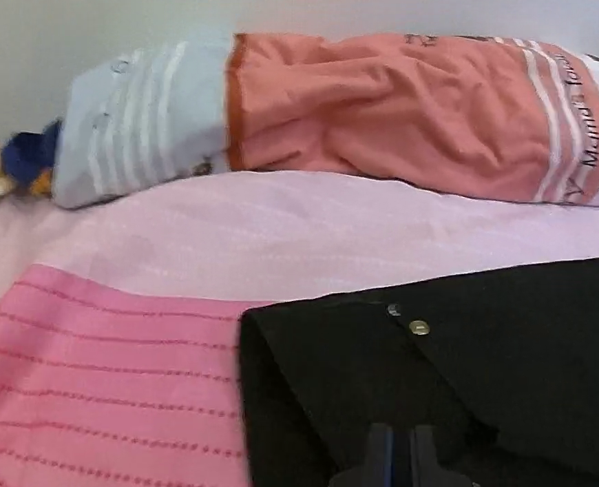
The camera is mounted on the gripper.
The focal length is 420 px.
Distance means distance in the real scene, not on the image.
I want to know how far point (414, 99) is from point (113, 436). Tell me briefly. Roughly 311mm in a straight line.
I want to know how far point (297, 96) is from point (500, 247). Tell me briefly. Roughly 194mm in a straight line.
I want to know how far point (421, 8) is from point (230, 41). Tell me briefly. Roughly 198mm in a straight line.
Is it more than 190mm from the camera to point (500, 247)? yes
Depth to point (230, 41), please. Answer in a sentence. It's roughly 388mm from the lens.
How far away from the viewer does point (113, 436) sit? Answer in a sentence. Point (113, 436) sits about 184mm away.
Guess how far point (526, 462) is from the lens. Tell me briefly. Estimated at 157mm.
